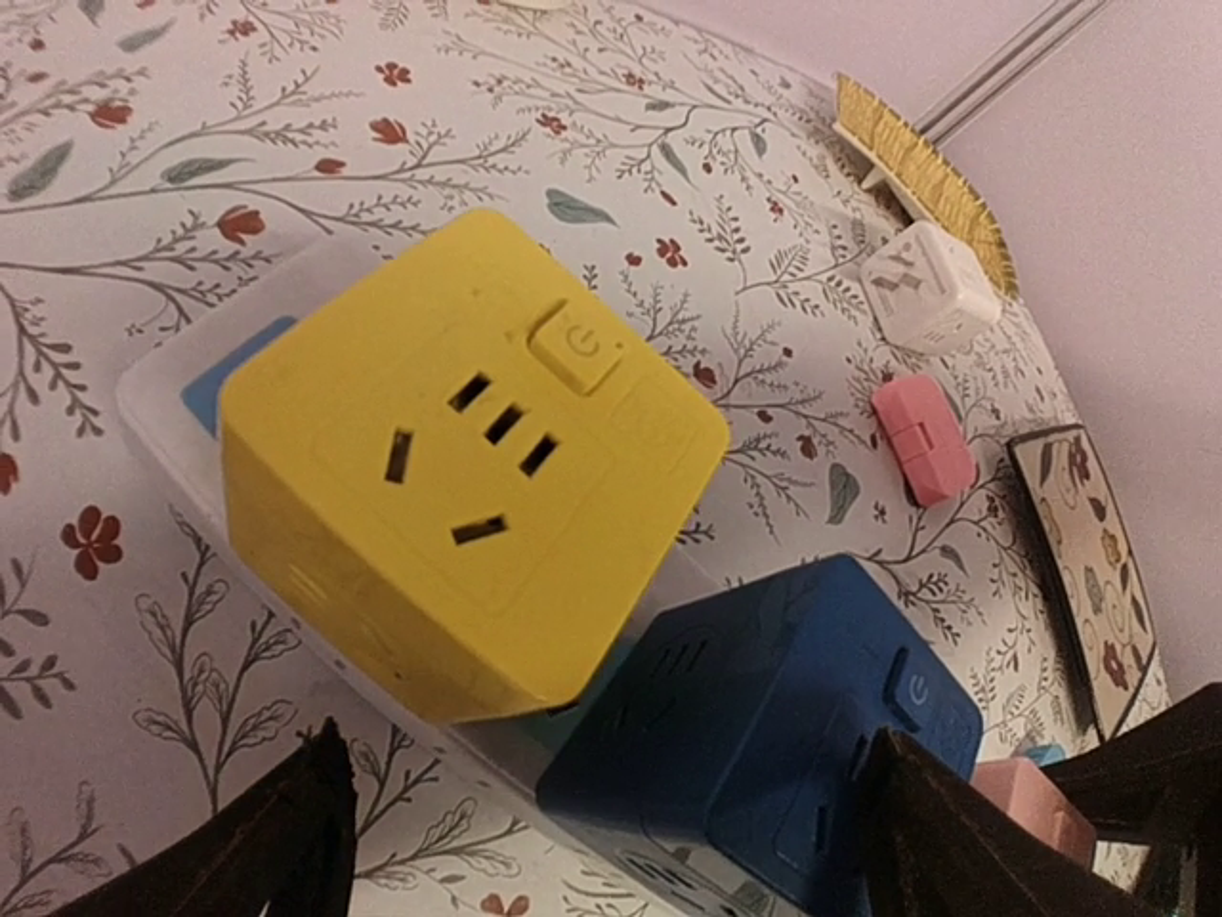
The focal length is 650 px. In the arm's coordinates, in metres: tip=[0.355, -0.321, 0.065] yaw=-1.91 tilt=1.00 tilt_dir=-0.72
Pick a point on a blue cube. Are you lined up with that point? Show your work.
Blue cube: pixel (707, 774)
Going straight down, the gripper lands at: (520, 770)
Gap right in the picture ≈ 0.007 m
Gap up in the picture ≈ 0.000 m
Picture right, in the arm's axes = (cos(yaw), sin(yaw)) = (cos(-1.91), sin(-1.91)) = (-0.333, -0.943)
Picture up, in the arm's axes = (-sin(yaw), cos(yaw)) = (0.943, -0.333)
Move = gap right * picture right + gap up * picture up = 0.007 * (-0.333, -0.943) + 0.000 * (0.943, -0.333) = (-0.002, -0.007) m
Goal = tip + move = (0.355, -0.321) + (-0.002, -0.007) = (0.353, -0.328) m
Distance to move = sqrt((-0.002)^2 + (-0.007)^2) = 0.007 m
Lined up (within 0.02 m)? 0.007 < 0.02, so yes
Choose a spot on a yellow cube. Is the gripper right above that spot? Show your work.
Yellow cube: pixel (468, 467)
Going straight down, the gripper lands at: (520, 770)
Gap right in the picture ≈ -0.031 m
Gap up in the picture ≈ 0.039 m
Picture right, in the arm's axes = (cos(yaw), sin(yaw)) = (cos(-1.91), sin(-1.91)) = (-0.333, -0.943)
Picture up, in the arm's axes = (-sin(yaw), cos(yaw)) = (0.943, -0.333)
Move = gap right * picture right + gap up * picture up = -0.031 * (-0.333, -0.943) + 0.039 * (0.943, -0.333) = (0.047, 0.016) m
Goal = tip + move = (0.355, -0.321) + (0.047, 0.016) = (0.402, -0.305) m
Distance to move = sqrt(0.047^2 + 0.016^2) = 0.050 m
Lined up (within 0.02 m)? 0.050 >= 0.02, so no
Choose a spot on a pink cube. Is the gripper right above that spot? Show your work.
Pink cube: pixel (913, 409)
Going straight down, the gripper lands at: (520, 770)
Gap right in the picture ≈ 0.203 m
Gap up in the picture ≈ 0.151 m
Picture right, in the arm's axes = (cos(yaw), sin(yaw)) = (cos(-1.91), sin(-1.91)) = (-0.333, -0.943)
Picture up, in the arm's axes = (-sin(yaw), cos(yaw)) = (0.943, -0.333)
Move = gap right * picture right + gap up * picture up = 0.203 * (-0.333, -0.943) + 0.151 * (0.943, -0.333) = (0.075, -0.242) m
Goal = tip + move = (0.355, -0.321) + (0.075, -0.242) = (0.430, -0.563) m
Distance to move = sqrt(0.075^2 + (-0.242)^2) = 0.253 m
Lined up (within 0.02 m)? 0.253 >= 0.02, so no
